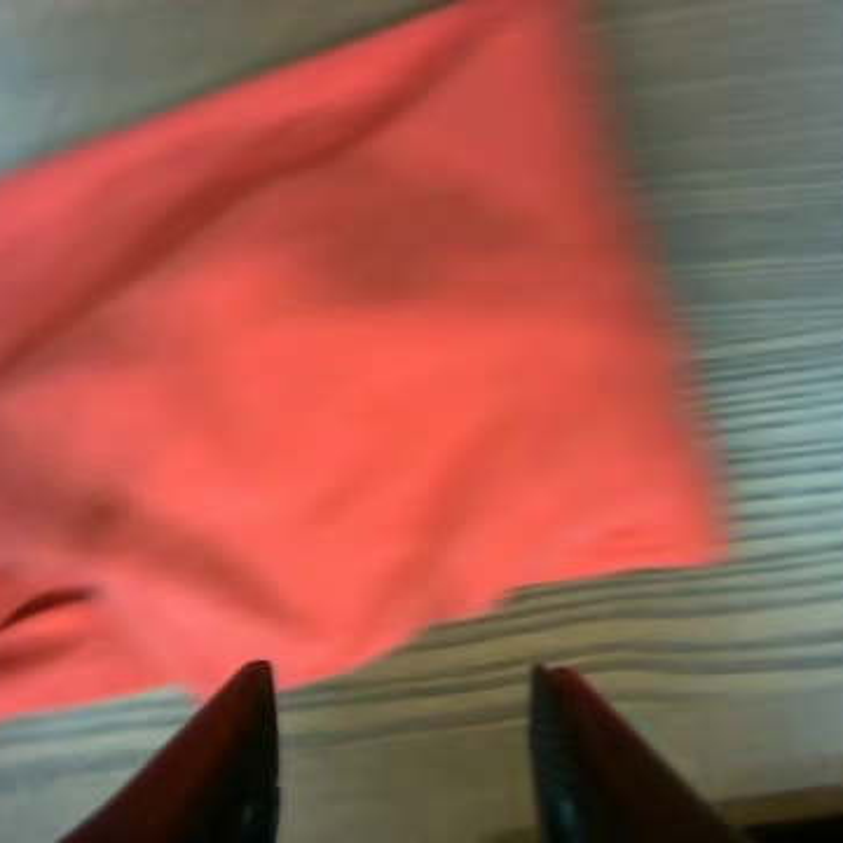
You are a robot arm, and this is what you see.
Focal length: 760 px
the red cloth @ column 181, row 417 axial distance ahead of gripper (cm)	14
L/R offset from the jaws to the red cloth (cm)	left 7
